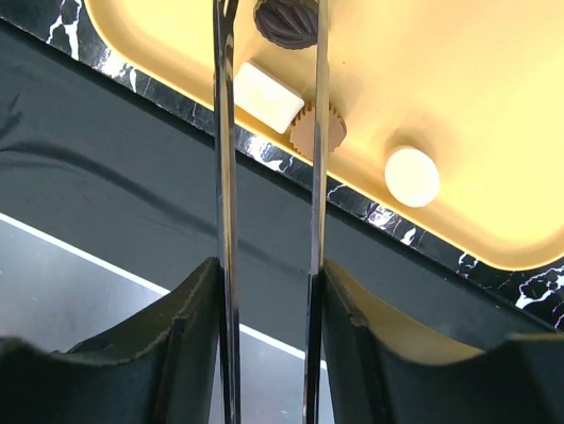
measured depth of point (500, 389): 0.036m
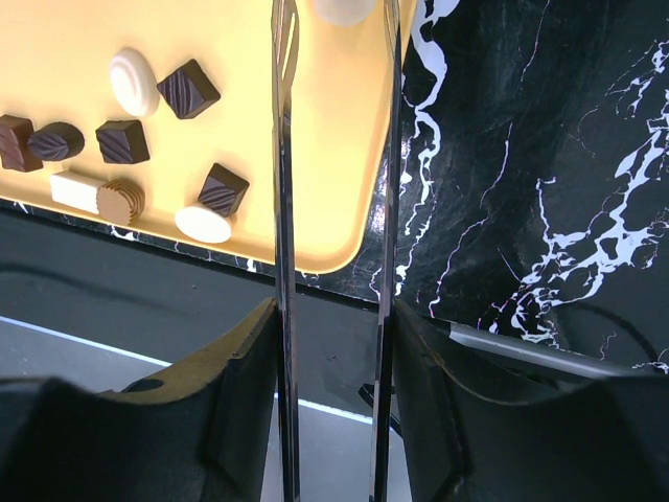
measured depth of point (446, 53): 0.221m
